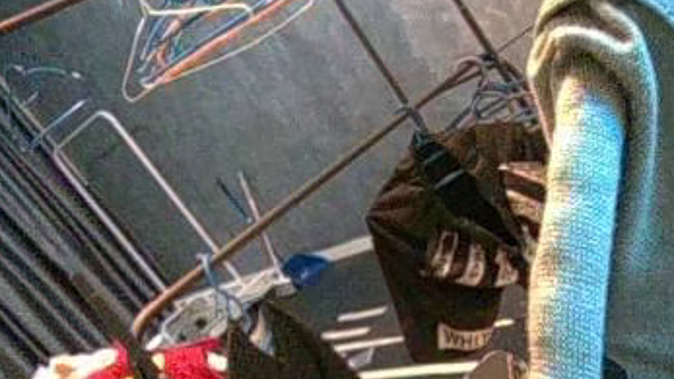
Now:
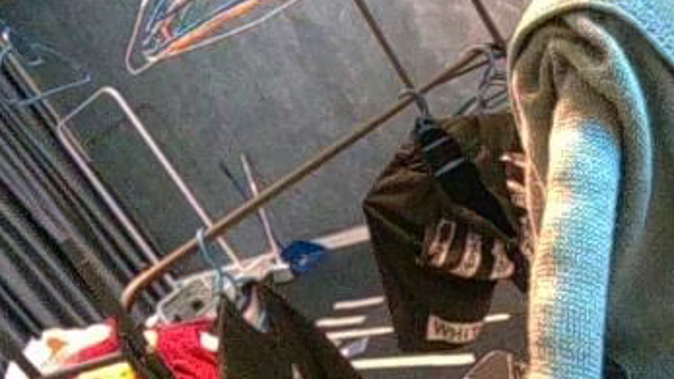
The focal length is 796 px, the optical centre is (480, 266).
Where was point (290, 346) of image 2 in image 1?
[296, 361]
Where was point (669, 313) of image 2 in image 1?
moved
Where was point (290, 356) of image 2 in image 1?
[297, 372]
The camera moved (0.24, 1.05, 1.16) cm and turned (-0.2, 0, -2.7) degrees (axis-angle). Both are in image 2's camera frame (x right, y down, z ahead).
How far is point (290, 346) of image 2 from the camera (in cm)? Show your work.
Same point in image 1: (296, 361)
Lens distortion: small
Without the rotation = (296, 361) rotated by (0.2, 0, 2.7) degrees = (292, 349)
Parallax in y = 349 - 346 = 3 px, too small to triangulate
Depth: about 109.4 cm
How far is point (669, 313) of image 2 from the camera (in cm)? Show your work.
Same point in image 1: it moved, so can't triangulate
Depth: about 10.3 cm
